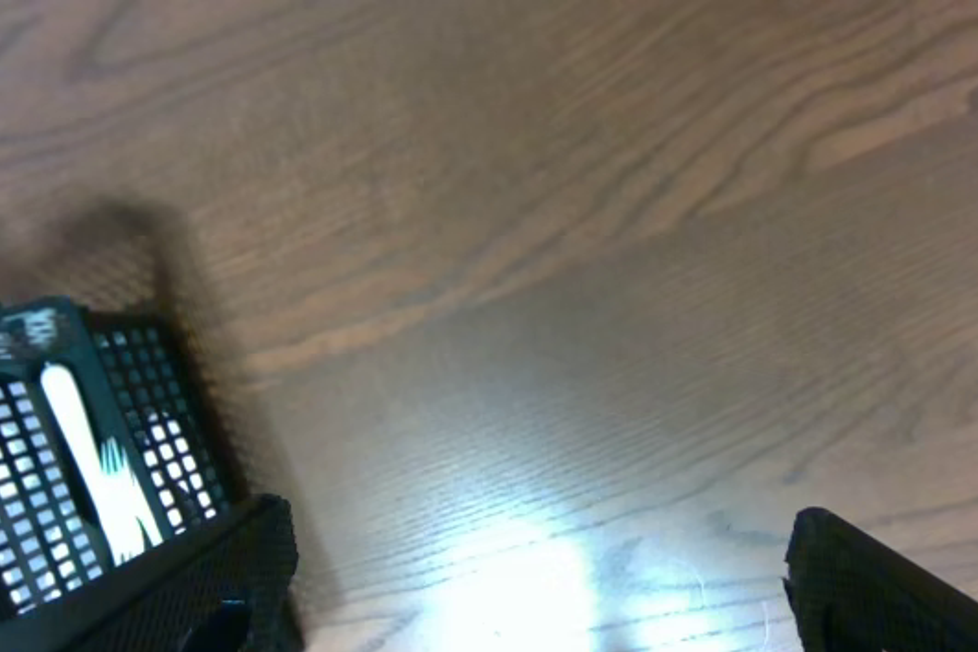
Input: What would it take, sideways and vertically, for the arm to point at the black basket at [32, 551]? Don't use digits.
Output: left by thirty-two centimetres, then down by twenty-one centimetres
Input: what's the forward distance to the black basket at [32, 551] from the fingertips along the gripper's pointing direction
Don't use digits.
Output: twenty-one centimetres
